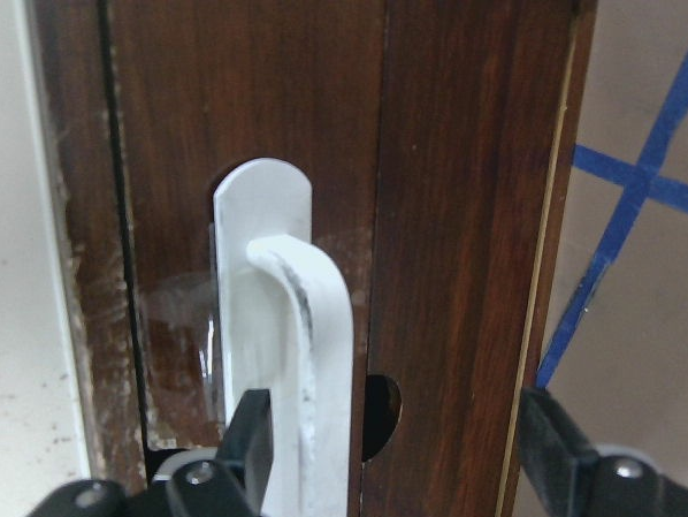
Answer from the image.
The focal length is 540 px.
The arm brings its fingertips to the long white bar handle by translating the gripper 0.9 inches left, 1.2 inches up and 0.9 inches back.
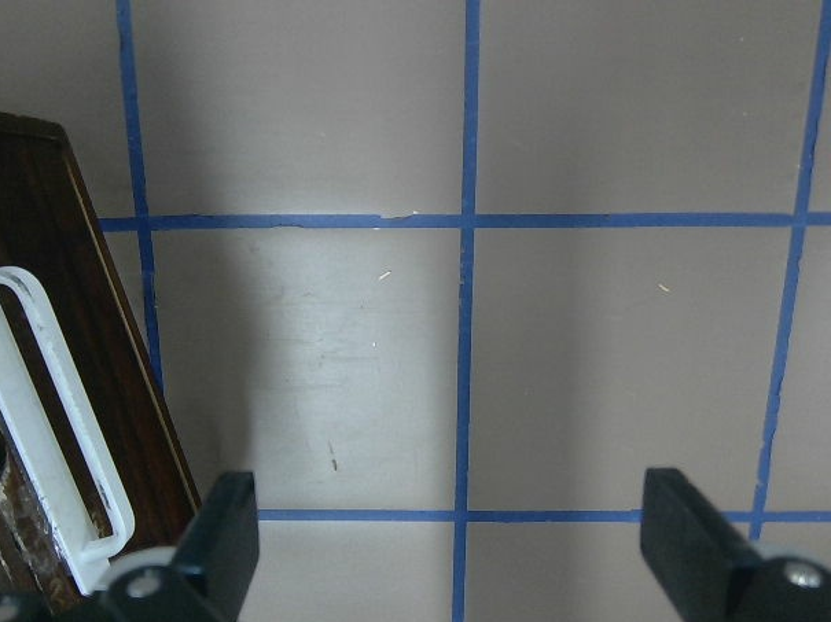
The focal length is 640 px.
The arm brings its fingertips to the handle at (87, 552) by translating the gripper 7.3 inches left, 4.7 inches down and 6.4 inches forward.
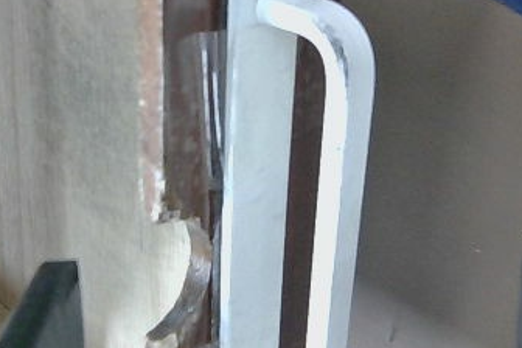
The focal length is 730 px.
The arm brings its fingertips to the long white bar handle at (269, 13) by translating the gripper 0.2 inches left, 2.0 inches up and 1.5 inches forward.
